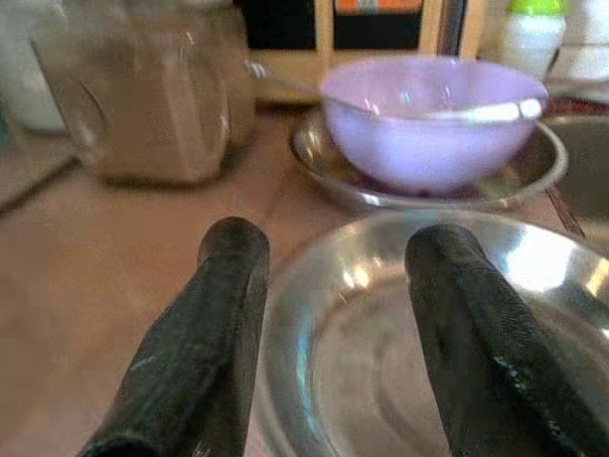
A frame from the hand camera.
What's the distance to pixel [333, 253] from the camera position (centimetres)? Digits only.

20

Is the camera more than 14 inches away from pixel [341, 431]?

no

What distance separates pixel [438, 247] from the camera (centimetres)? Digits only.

9

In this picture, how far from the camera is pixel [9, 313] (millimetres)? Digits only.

214

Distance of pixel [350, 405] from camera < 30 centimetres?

yes

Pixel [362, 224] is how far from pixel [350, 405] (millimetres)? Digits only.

84

